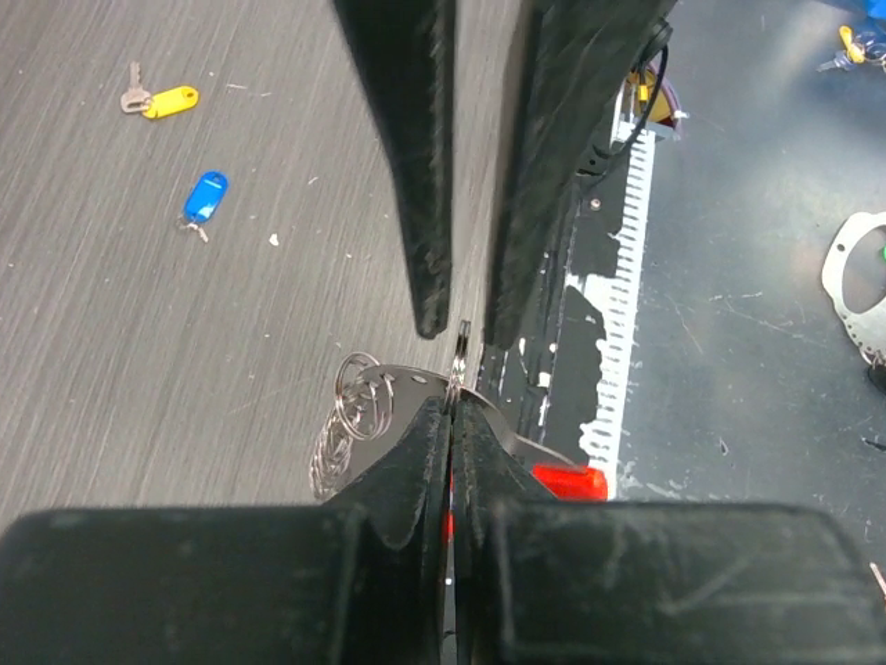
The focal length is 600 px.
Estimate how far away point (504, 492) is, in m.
0.087
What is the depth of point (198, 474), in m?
0.439
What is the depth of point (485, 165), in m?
0.552
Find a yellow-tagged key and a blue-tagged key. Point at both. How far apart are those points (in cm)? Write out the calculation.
Yellow-tagged key: pixel (175, 100), depth ≈ 51.4 cm
Blue-tagged key: pixel (206, 194), depth ≈ 49.5 cm
Difference across the image ≈ 9.4 cm
Depth difference = 51.4 − 49.5 = 1.9 cm
Distance = √(difference across the image² + depth difference²) = √(9.4² + 1.9²) = 9.6 cm
